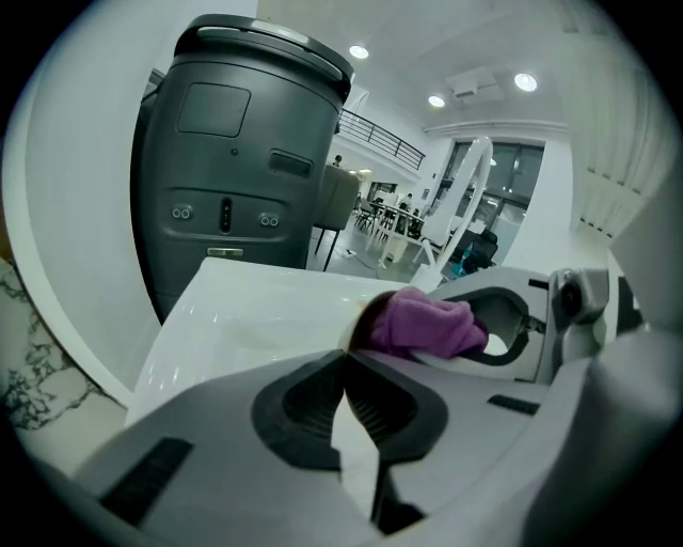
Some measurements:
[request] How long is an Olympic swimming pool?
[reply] An Olympic swimming pool is 50 metres long.
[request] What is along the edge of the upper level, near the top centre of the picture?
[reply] It is a dark railing with horizontal bars.
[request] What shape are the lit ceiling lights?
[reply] The lit ceiling lights are round.
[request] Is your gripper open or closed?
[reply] Your gripper looks closed or nearly so, with the tips of its jaws meeting.
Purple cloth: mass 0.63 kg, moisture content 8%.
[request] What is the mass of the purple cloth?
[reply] 0.63 kg
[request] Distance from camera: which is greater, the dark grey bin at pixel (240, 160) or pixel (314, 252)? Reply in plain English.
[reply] Ranking the dark grey bin at pixel (240, 160) and pixel (314, 252) by depth, the farther comes out as pixel (314, 252).
